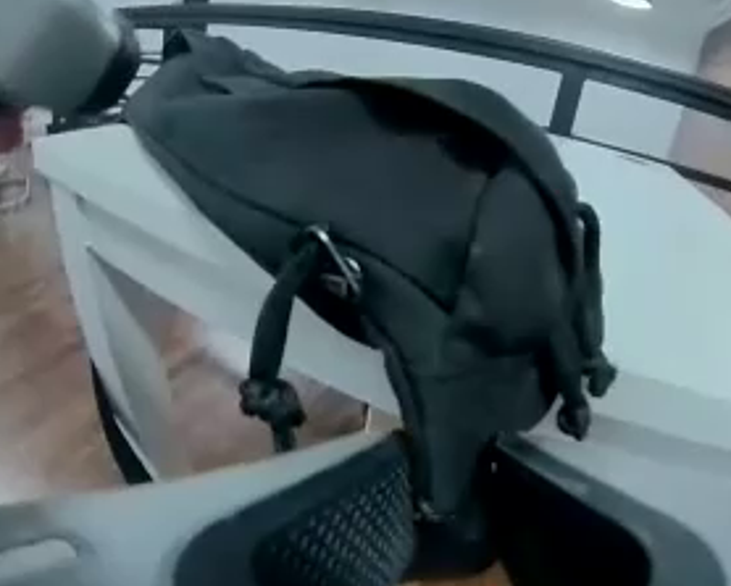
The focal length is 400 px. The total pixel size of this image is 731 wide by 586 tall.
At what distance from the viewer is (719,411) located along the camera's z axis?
4.41 inches

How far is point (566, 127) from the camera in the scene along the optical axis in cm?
85.5

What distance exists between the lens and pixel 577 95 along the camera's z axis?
0.806 m

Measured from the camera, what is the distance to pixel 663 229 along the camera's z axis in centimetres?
27.1

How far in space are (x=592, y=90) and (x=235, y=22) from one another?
5.560 metres

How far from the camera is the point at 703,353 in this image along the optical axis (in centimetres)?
13.1

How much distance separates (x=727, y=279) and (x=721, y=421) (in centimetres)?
14.6

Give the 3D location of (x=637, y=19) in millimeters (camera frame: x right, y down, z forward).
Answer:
(3794, -3939, 3994)

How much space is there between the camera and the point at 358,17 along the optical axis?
3.265 ft

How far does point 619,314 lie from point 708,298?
0.262 ft

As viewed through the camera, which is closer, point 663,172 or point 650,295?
point 650,295

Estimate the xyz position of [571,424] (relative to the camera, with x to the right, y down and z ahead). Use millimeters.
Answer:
(63, 44, 114)

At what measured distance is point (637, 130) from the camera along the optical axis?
15.439 feet

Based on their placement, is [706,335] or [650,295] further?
[650,295]

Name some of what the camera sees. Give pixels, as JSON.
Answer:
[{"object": "strap", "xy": [272, 321]}]

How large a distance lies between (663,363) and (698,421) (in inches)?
1.08

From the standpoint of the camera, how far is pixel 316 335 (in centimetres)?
17.6
